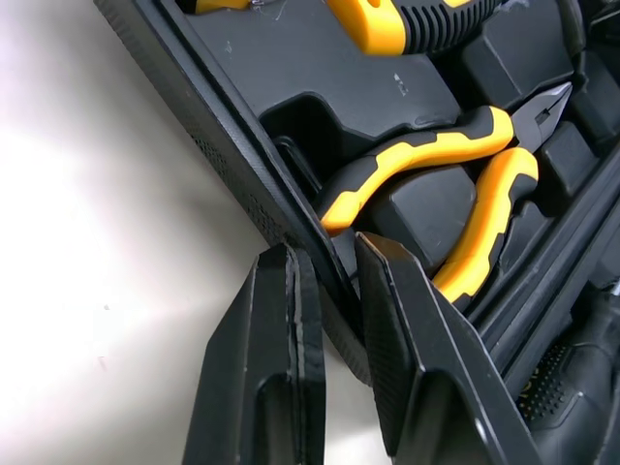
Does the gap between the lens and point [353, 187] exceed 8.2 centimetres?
yes

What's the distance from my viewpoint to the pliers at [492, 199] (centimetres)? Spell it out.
thirteen centimetres

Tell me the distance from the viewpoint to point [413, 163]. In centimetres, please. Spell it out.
twelve centimetres

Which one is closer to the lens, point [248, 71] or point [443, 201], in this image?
point [248, 71]

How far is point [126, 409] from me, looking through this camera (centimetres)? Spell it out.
nine centimetres

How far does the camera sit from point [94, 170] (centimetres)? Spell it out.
eleven centimetres

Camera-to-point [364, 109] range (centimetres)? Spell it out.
twelve centimetres

